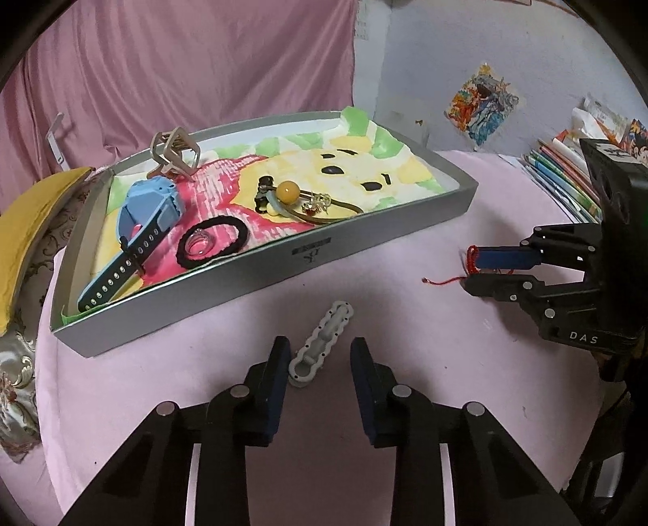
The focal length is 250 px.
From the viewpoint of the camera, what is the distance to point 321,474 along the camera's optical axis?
0.089m

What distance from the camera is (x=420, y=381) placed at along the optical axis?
0.119 m

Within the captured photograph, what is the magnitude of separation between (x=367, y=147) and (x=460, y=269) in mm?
201

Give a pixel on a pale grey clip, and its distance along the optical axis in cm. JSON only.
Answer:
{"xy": [322, 344], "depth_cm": 12.5}

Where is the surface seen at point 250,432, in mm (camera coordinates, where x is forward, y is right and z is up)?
(62, -21, -45)

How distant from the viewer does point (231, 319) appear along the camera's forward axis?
0.435 ft

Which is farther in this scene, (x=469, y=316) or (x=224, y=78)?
(x=224, y=78)

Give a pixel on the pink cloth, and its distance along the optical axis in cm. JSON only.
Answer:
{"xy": [405, 251], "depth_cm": 17.6}

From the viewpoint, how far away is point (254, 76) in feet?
2.719

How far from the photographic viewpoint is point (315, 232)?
0.125 metres

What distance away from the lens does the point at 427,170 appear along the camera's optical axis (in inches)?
9.32

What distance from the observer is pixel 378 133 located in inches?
10.99

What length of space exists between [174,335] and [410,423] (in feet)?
0.416

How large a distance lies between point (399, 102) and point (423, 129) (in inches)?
9.12

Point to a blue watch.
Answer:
(149,211)

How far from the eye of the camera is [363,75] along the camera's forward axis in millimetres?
1023

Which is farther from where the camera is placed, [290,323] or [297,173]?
[297,173]

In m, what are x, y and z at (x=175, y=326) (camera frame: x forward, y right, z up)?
(0.127, -0.084, -0.026)

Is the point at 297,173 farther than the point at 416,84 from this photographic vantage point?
No

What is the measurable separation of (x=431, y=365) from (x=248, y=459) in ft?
0.350
